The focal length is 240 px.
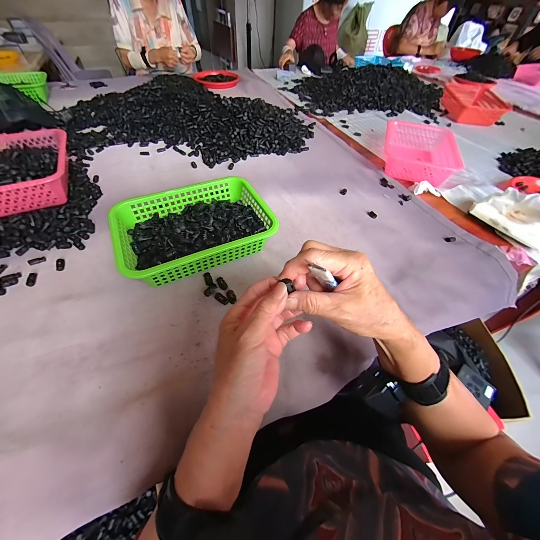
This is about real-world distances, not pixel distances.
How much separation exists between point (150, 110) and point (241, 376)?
1141 mm

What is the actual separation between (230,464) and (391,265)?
45.7cm

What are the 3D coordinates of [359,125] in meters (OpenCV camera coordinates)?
(0.404, -0.652, 1.087)

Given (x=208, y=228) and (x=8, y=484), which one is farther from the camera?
(x=208, y=228)

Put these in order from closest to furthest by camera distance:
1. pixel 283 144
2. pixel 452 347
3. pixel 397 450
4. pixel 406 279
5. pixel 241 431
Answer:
1. pixel 241 431
2. pixel 397 450
3. pixel 406 279
4. pixel 452 347
5. pixel 283 144

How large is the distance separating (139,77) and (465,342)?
7.168 feet

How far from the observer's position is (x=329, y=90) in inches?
52.88

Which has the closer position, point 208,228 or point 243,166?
point 208,228

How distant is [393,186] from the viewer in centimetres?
73.8

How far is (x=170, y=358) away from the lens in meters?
0.388

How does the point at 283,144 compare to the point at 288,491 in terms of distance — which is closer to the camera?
the point at 288,491

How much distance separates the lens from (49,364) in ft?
1.192

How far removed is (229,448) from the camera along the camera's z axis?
19.6cm

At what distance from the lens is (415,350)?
244mm

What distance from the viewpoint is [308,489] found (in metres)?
0.278

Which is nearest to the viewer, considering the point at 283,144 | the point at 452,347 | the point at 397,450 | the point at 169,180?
the point at 397,450

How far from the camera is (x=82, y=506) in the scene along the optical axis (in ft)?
0.946

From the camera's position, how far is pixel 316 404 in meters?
0.393

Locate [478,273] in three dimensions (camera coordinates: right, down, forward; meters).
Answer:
(0.454, 0.007, 0.526)

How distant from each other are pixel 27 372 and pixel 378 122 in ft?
4.683

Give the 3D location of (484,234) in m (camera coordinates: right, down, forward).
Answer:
(0.562, -0.092, 0.631)

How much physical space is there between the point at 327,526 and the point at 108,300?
0.463 metres

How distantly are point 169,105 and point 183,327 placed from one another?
95.1cm
